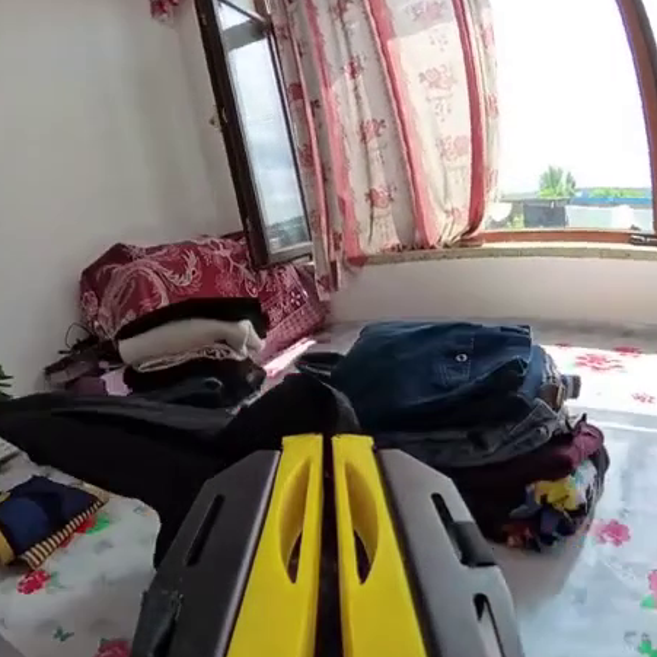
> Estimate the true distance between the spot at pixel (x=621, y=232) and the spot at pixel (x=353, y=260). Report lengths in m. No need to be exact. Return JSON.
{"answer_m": 1.3}
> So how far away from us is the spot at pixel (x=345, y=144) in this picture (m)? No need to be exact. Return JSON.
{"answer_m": 2.0}
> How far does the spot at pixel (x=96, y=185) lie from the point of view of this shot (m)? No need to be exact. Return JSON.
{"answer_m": 1.7}
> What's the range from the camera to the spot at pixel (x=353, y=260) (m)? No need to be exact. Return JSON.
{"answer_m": 2.1}
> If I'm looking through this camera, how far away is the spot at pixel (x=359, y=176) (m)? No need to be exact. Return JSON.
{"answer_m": 2.0}
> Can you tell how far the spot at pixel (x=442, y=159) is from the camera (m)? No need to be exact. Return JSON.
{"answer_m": 1.9}
